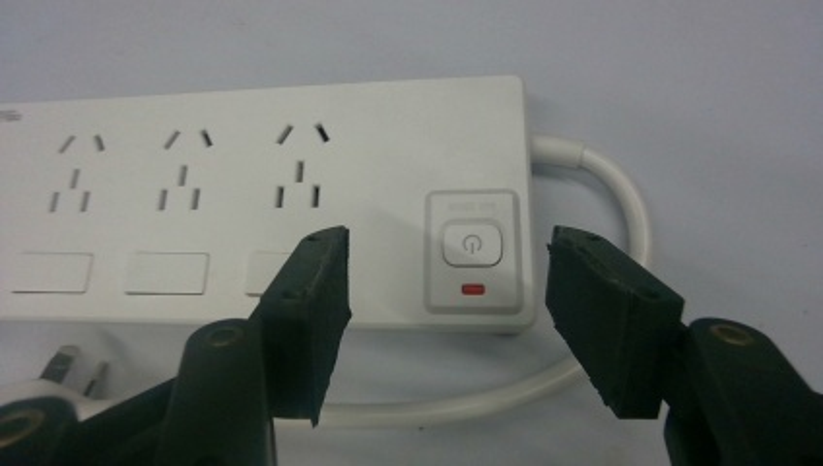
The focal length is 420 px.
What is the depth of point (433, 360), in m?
0.145
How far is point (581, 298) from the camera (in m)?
0.085
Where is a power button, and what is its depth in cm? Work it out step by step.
Location: (472, 237)
Endpoints: (443, 244), (501, 244)
Size in pixels = 501 − 443 = 58 px
Real size ≈ 1.7 cm
Depth = focal length × real size / size in pixels = 420 × 1.7 / 58 = 12.3 cm
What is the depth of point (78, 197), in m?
0.152
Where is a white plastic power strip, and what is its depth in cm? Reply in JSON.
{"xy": [167, 189], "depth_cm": 14.7}
